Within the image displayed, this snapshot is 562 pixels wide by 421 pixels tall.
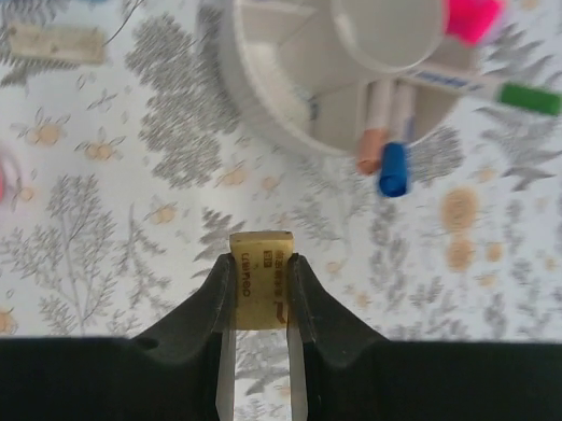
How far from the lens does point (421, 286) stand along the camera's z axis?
1.231 ft

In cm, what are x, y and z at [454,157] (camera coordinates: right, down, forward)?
(15.1, -4.6, 37.0)

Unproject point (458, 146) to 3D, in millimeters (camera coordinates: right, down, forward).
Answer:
(153, -55, 369)

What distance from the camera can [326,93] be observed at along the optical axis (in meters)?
0.279

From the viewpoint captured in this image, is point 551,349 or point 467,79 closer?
point 551,349

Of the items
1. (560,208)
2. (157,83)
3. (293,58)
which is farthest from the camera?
(560,208)

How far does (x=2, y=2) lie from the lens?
261 mm

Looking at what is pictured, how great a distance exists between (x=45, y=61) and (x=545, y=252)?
0.455 meters

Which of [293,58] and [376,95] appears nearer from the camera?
[376,95]

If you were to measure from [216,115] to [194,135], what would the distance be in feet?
0.072

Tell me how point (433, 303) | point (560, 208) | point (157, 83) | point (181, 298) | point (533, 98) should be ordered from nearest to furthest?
1. point (533, 98)
2. point (157, 83)
3. point (181, 298)
4. point (433, 303)
5. point (560, 208)

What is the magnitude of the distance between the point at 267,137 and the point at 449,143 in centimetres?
16.8

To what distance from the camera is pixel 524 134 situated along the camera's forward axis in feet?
1.274

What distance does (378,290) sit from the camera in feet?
1.191

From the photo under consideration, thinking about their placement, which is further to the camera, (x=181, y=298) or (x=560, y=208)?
(x=560, y=208)

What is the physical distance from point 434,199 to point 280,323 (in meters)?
0.257

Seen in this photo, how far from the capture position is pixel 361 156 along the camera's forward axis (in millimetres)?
225

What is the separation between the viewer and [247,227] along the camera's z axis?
32.4 centimetres

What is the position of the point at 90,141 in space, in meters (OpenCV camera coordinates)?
(-0.130, -0.047, 0.285)

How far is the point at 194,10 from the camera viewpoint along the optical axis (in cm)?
29.4

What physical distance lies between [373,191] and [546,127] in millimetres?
186

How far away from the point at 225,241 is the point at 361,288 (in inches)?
4.85

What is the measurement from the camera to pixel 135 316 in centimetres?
30.7
